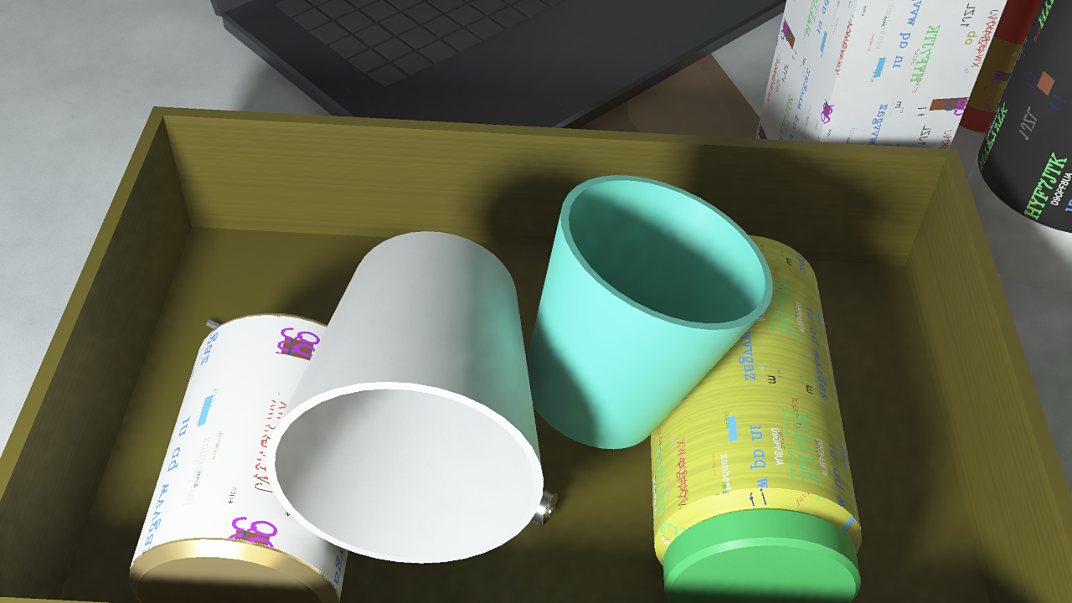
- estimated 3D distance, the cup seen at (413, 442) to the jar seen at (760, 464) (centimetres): 13
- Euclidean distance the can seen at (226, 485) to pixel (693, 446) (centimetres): 17
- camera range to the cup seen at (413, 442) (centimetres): 44
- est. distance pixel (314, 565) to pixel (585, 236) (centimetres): 15
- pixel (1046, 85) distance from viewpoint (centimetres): 52
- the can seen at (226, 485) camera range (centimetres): 39
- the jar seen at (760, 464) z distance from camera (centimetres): 41
